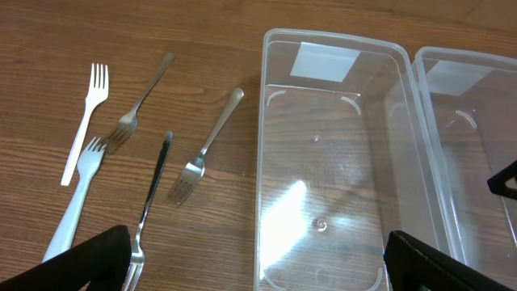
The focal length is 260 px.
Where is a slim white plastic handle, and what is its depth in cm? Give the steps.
Pixel: (81, 132)
Endpoints: (64, 185), (90, 106)
Size in the image = sqrt((90 - 64)**2 + (185 - 106)**2) = 83 px
True size ~ 10.9 cm
Depth = focal length * true size / size in the image = 260 * 10.9 / 83 = 34.1 cm
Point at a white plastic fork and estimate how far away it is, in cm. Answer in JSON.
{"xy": [99, 78], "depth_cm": 37.6}
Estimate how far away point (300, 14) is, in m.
0.482
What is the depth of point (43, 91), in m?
0.359
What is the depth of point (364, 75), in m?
0.383
